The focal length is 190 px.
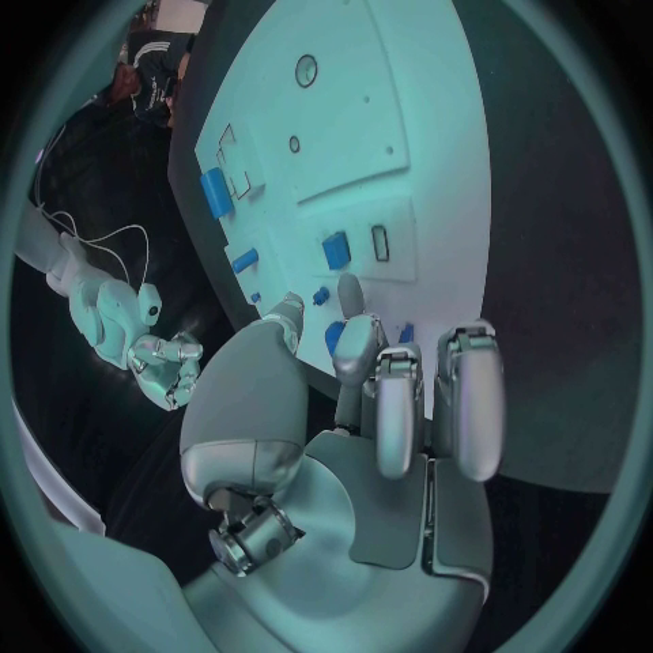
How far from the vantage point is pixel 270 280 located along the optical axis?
0.256 metres

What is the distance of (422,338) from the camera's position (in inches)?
6.29

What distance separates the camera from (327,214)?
0.486 feet

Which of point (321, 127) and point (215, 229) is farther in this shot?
point (215, 229)

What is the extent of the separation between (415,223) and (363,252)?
4.6 centimetres

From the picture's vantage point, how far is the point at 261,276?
0.859ft

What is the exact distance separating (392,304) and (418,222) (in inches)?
2.59

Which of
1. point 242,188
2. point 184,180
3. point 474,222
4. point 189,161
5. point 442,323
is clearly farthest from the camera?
point 184,180

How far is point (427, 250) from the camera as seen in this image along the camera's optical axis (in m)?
0.119

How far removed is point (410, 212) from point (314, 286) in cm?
13.3

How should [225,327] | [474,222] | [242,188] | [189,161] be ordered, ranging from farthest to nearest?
[225,327]
[189,161]
[242,188]
[474,222]

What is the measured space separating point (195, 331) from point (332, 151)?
1.240m

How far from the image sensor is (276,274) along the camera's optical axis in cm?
24.3

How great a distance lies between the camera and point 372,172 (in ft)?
0.349

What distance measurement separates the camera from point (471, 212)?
0.287ft

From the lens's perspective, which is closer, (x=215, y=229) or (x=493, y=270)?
(x=493, y=270)

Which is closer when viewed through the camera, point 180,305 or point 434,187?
point 434,187

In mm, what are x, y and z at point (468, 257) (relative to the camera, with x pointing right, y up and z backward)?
(95, 38, -102)

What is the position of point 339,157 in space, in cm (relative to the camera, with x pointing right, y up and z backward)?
(0.7, 10.0, -11.3)

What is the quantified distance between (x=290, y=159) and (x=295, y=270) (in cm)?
10.6

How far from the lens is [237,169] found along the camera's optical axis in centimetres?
16.4

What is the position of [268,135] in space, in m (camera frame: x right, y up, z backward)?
(-0.059, 0.148, -0.135)

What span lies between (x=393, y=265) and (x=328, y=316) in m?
0.113
